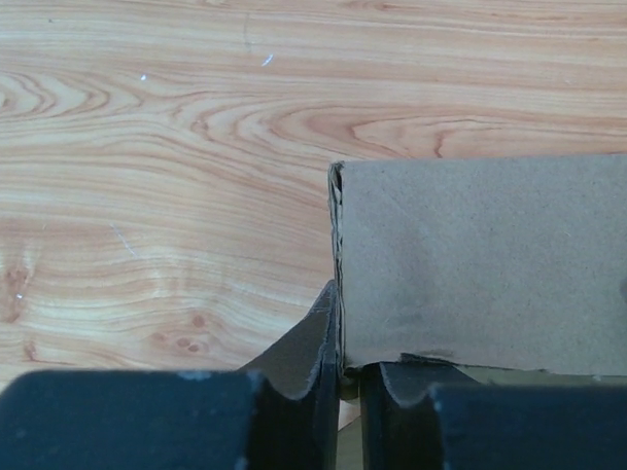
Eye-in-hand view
which nearer pixel 504,75 vs pixel 597,245 ... pixel 597,245
which nearer pixel 8,208 vs the box wall near 528,255 ... the box wall near 528,255
which nearer pixel 282,358 vs pixel 187,45 ... pixel 282,358
which nearer pixel 55,182 vs pixel 532,231 ... pixel 532,231
the box wall near 528,255 ↔ pixel 187,45 distance ... 20.7 centimeters
3D distance between pixel 55,182 and pixel 532,231 ... 22.1 centimeters
